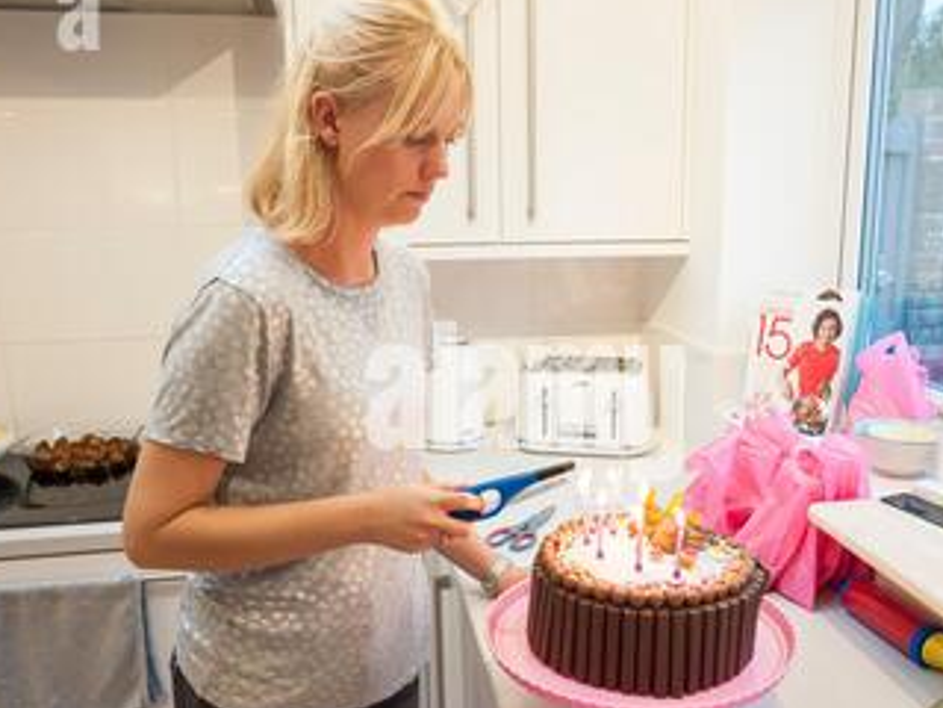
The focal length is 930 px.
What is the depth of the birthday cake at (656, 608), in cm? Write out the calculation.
Edges: (528, 593), (767, 593)
True size parallel to the image plane ≈ 21.9 cm
Apparent size = 767 − 528 = 239 px
Distance from the camera = focal length × true size / apparent size = 930 × 21.9 / 239 = 85.2 cm
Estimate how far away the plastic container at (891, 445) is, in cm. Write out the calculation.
Edges: (855, 436), (939, 436)
True size parallel to the image plane ≈ 12.7 cm
Apparent size = 939 − 855 = 84 px
Distance from the camera = focal length × true size / apparent size = 930 × 12.7 / 84 = 140.6 cm
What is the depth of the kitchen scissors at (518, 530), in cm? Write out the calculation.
Edges: (486, 539), (556, 510)
True size parallel to the image plane ≈ 11.2 cm
Apparent size = √((556 − 486)² + (539 − 510)²) = 76 px
Distance from the camera = focal length × true size / apparent size = 930 × 11.2 / 76 = 137.1 cm
